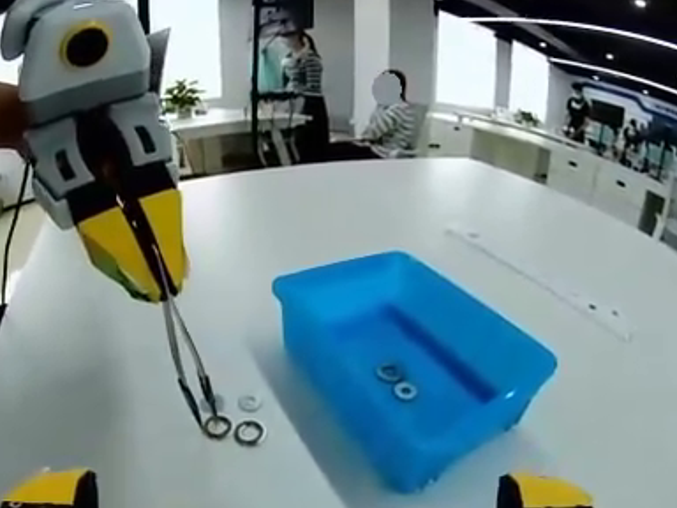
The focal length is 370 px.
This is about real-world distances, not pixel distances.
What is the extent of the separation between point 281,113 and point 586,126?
152.39 inches

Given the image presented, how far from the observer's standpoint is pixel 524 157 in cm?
311.3

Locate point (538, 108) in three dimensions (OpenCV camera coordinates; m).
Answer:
(3.459, -2.613, 5.439)

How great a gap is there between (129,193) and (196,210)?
430 mm

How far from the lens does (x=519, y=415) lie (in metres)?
0.204

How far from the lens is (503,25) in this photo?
466.2cm

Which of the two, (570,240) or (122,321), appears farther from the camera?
(570,240)

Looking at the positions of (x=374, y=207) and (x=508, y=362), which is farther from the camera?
(x=374, y=207)

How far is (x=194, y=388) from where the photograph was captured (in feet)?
0.744

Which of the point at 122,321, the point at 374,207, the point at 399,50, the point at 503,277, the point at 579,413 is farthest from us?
the point at 399,50

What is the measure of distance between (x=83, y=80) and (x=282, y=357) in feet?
0.747

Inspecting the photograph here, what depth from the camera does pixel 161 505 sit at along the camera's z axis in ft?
0.476

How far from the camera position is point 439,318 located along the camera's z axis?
0.924 feet

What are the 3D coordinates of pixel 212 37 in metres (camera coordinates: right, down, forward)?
(-1.340, -2.539, 3.589)

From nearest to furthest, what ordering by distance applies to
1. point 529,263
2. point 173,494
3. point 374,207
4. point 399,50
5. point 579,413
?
1. point 173,494
2. point 579,413
3. point 529,263
4. point 374,207
5. point 399,50

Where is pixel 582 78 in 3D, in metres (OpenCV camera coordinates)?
(4.753, -3.581, 5.507)

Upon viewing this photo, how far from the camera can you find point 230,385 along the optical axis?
0.233 metres

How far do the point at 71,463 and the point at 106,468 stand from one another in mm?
27

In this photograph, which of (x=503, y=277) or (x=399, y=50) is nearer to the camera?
(x=503, y=277)

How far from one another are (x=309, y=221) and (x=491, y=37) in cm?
590.1

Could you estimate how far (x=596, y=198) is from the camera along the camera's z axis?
203.1 centimetres

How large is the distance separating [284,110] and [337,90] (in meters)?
2.372

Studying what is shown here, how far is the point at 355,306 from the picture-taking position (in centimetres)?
30.9
